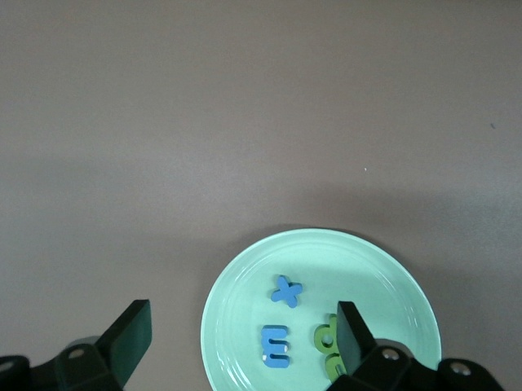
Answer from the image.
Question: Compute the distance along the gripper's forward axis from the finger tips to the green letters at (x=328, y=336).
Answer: 11.6 centimeters

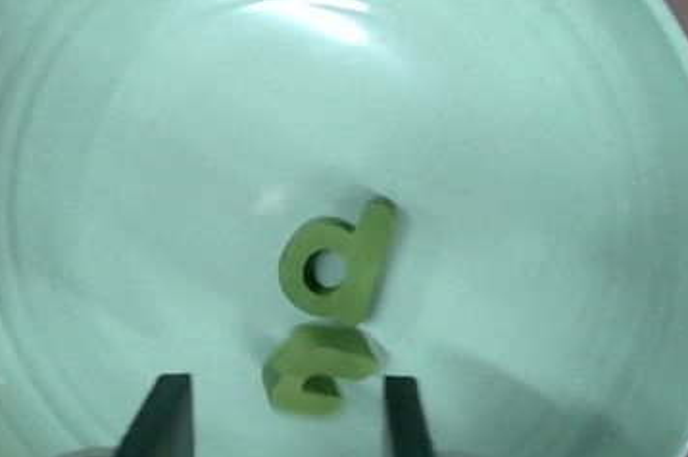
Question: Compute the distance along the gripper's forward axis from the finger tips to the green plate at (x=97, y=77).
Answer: 3.4 centimeters

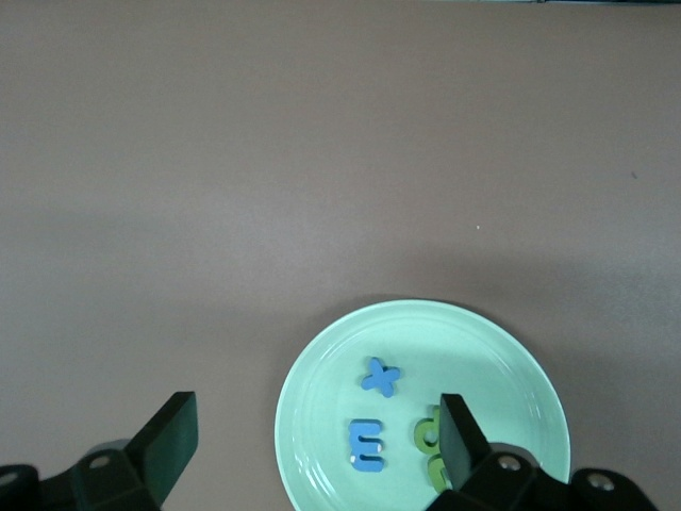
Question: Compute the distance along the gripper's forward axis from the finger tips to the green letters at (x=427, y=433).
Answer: 13.1 centimeters

